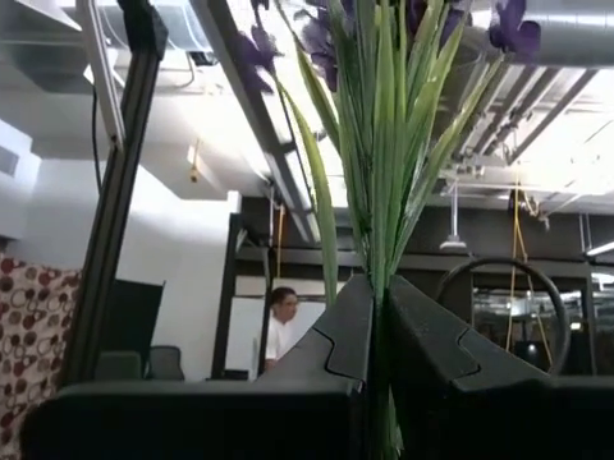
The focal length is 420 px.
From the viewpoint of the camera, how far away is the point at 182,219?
509.8cm

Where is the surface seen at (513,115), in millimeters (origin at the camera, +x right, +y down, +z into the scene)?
(1600, -888, 3064)

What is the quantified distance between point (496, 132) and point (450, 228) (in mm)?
1924

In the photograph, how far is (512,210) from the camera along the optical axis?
4892 millimetres

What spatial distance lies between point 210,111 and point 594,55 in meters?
3.021

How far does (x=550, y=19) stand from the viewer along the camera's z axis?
64.48 inches

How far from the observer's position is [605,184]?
3947mm

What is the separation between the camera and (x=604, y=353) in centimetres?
445.5

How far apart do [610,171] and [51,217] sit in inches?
227.41

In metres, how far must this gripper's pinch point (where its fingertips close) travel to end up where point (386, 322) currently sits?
0.014

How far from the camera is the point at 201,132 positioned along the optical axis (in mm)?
4181

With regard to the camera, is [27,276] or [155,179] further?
[155,179]

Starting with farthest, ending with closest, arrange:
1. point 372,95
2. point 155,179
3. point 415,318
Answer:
point 155,179 > point 372,95 > point 415,318

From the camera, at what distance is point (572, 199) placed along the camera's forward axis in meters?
4.318

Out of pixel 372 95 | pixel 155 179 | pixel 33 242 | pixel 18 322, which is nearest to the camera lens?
pixel 372 95

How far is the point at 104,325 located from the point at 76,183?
484.6 centimetres

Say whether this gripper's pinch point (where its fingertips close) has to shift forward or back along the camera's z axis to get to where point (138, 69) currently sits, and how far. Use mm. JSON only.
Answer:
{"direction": "forward", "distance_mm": 598}

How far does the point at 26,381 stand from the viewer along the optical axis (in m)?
3.264

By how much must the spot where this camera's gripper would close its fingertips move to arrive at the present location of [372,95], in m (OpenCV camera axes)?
(-0.003, -0.054, 0.001)

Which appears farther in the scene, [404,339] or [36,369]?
[36,369]

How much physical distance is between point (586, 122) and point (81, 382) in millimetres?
3723

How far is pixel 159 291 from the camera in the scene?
4.622 m

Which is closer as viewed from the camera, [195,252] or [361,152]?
[361,152]

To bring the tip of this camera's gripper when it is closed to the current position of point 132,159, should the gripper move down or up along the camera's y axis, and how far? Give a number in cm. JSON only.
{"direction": "up", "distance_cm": 13.1}

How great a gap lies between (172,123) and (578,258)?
4749 millimetres

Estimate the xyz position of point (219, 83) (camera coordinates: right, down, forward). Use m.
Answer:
(-0.699, -1.183, 3.409)

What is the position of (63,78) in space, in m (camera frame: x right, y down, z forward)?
(-1.357, -0.849, 2.426)
